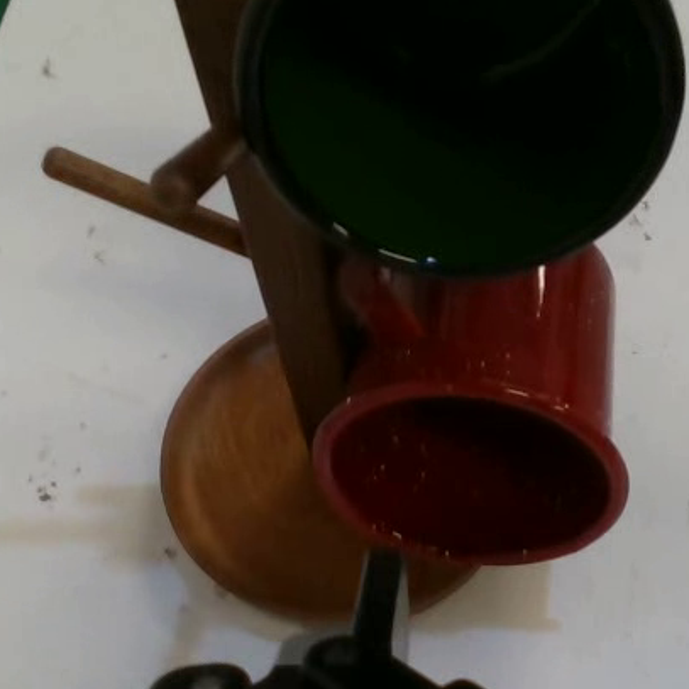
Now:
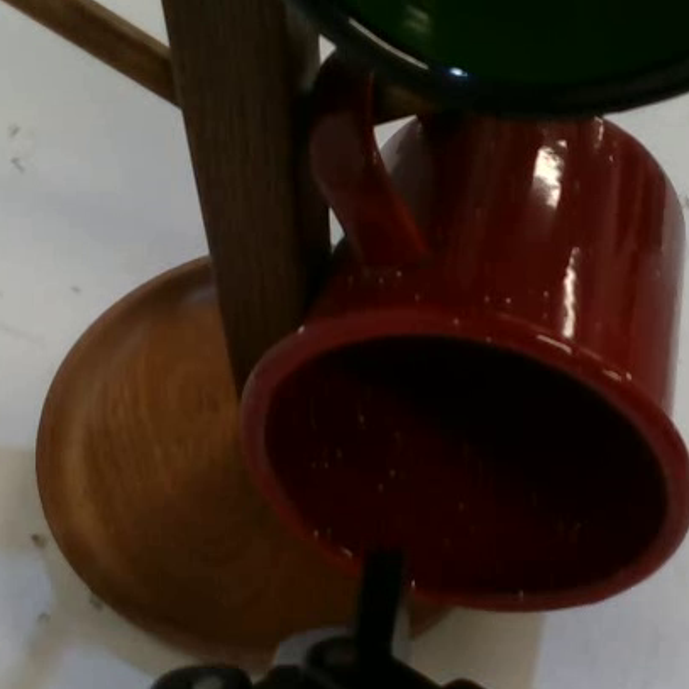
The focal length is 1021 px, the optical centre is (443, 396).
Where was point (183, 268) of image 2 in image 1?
[245, 333]
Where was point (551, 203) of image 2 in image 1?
[506, 289]
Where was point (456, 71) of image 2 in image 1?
[429, 259]
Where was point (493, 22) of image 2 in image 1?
[445, 225]
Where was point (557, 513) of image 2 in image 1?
[544, 492]
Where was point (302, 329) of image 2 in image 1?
[349, 399]
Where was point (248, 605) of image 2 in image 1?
[330, 582]
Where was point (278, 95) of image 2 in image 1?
[315, 251]
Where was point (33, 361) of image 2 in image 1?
[140, 416]
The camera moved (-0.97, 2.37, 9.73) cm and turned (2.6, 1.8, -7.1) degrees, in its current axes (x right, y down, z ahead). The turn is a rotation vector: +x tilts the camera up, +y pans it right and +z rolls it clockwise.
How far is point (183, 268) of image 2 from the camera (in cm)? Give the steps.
In image 1: (245, 333)
Lens distortion: small
Without the rotation = (245, 333) rotated by (-2.6, -1.8, 7.1) degrees = (219, 353)
Disparity in y = 353 − 268 = 85 px
Pixels from centre = 353 − 396 = -43 px
Depth = (focal length × move down − pixels from centre × move ahead) ÷ disparity = (1021 × 2.37 − (-43) × 9.73) ÷ 85 = (2419.77 − (-418.39)) ÷ 85 = 2838.16 ÷ 85 = 33.4 cm
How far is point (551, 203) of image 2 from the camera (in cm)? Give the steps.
In image 1: (506, 289)
Lens distortion: small
Without the rotation = (506, 289) rotated by (-2.6, -1.8, 7.1) degrees = (484, 342)
Disparity in y = 342 − 203 = 139 px
Pixels from centre = 342 − 396 = -54 px
Depth = (focal length × move down − pixels from centre × move ahead) ÷ disparity = (1021 × 2.37 − (-54) × 9.73) ÷ 139 = (2419.77 − (-525.42)) ÷ 139 = 2945.19 ÷ 139 = 21.2 cm
